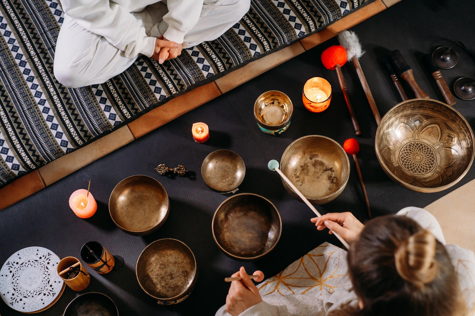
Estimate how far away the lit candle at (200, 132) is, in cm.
134.5
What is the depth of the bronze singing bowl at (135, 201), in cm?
126.4
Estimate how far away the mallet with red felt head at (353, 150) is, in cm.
133.0
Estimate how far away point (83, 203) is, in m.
1.267
